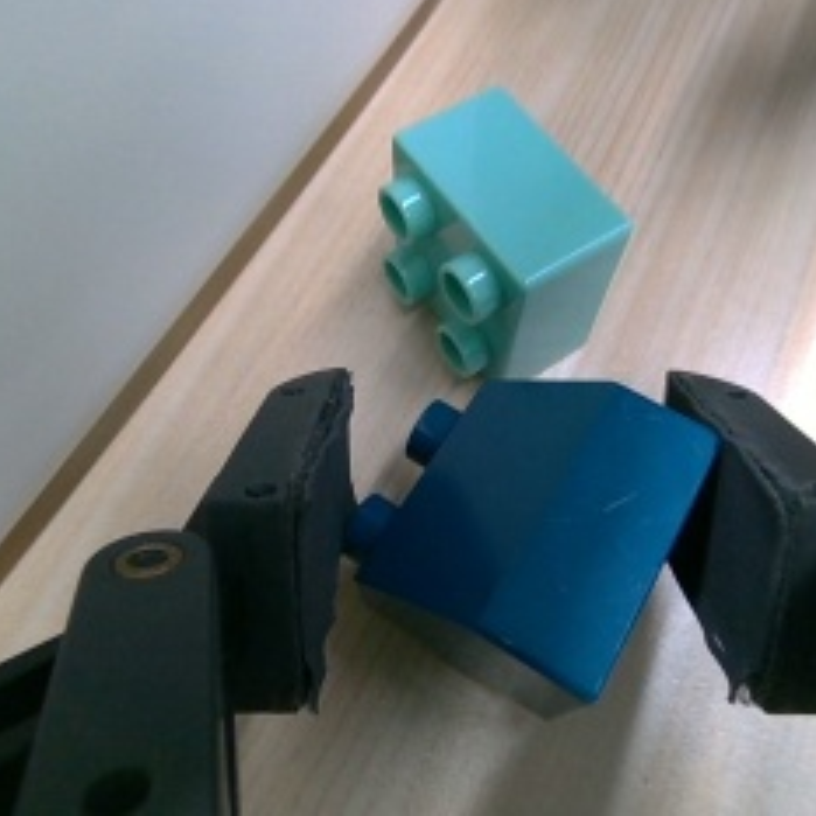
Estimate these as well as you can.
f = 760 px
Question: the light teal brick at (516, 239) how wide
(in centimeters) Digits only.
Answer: 3.3

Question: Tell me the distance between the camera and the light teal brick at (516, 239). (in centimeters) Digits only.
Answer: 10.0

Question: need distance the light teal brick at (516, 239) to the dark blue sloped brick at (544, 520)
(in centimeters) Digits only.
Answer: 4.4

